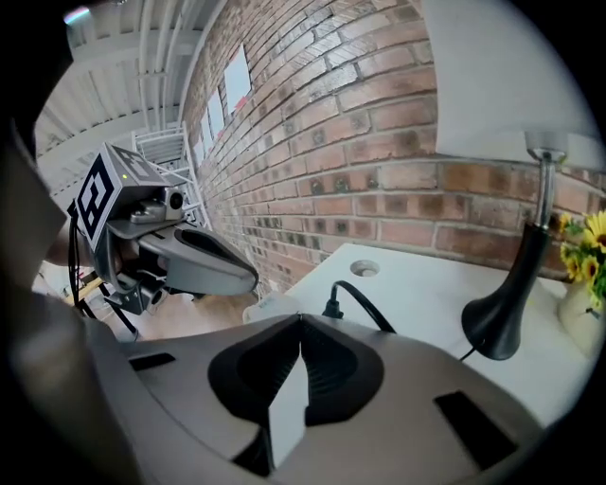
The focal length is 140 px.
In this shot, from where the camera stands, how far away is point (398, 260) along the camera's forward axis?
257mm

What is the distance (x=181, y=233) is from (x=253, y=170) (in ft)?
1.744

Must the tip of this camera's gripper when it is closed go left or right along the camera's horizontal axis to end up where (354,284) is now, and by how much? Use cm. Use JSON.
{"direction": "right", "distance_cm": 9.7}

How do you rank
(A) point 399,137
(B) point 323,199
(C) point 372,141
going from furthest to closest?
1. (B) point 323,199
2. (C) point 372,141
3. (A) point 399,137

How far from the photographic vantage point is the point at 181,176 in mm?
1166

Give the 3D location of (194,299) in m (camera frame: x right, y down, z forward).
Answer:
(-1.238, 0.694, 1.360)

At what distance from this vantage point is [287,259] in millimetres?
621

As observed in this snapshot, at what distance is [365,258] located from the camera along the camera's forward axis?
29.6 centimetres

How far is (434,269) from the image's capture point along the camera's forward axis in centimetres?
20.5

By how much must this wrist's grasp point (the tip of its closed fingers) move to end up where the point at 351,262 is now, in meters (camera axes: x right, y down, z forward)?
(0.113, -0.005, 0.184)

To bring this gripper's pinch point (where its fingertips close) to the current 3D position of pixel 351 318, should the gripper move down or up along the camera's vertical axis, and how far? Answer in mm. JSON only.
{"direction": "down", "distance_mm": 51}

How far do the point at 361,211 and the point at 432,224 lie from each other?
0.155 m

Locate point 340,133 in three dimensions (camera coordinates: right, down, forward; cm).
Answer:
(8.7, -24.0, 27.2)

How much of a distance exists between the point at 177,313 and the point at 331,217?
1845mm

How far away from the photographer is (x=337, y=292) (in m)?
0.222

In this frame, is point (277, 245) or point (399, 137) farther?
point (277, 245)

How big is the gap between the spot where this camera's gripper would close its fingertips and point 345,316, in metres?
0.108

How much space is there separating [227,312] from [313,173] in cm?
136.3

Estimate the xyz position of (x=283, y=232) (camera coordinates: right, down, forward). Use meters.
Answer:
(-0.072, -0.029, 0.564)

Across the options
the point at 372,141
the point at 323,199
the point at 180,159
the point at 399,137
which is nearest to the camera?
the point at 399,137

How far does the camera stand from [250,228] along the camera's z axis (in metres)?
0.770

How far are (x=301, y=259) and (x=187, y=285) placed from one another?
0.471m

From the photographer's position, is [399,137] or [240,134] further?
[240,134]

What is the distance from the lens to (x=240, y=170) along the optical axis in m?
0.628

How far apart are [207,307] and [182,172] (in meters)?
1.488

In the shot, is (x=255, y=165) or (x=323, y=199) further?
(x=255, y=165)

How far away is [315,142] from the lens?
322 millimetres
